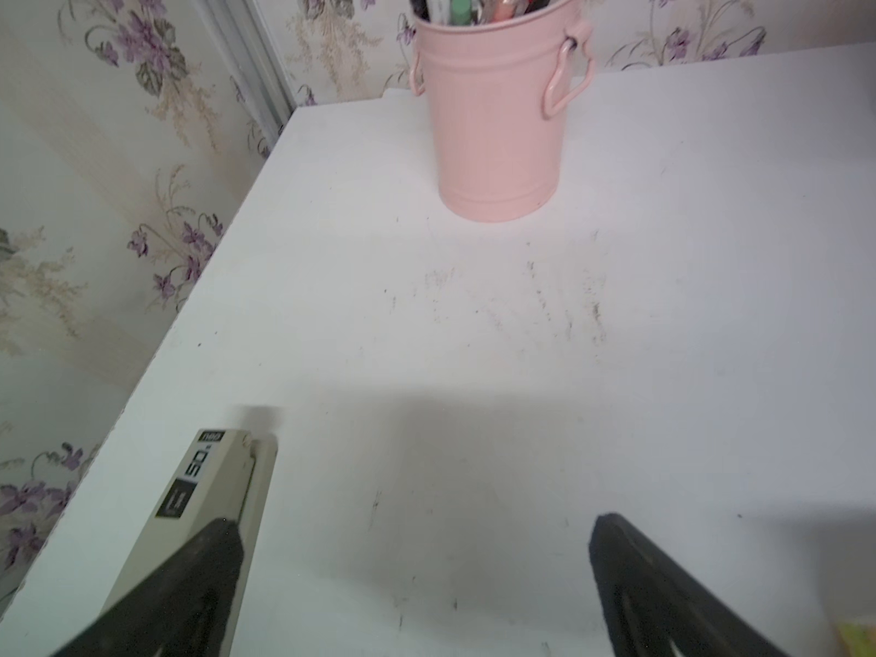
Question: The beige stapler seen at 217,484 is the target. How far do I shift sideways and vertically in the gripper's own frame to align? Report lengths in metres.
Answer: It's 0.093 metres to the left and 0.051 metres down.

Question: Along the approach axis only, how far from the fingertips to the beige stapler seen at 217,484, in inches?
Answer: Estimated 2.3 inches.

